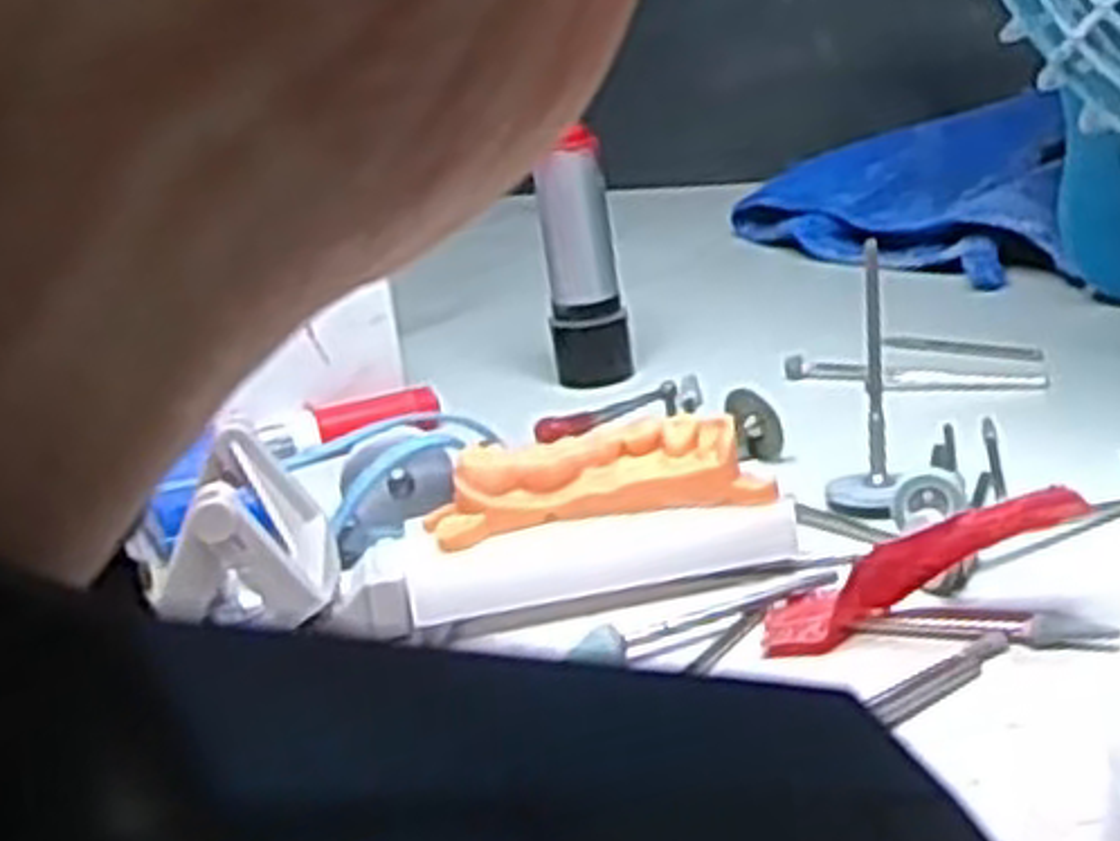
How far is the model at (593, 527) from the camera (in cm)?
24.5
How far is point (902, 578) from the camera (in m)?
0.223
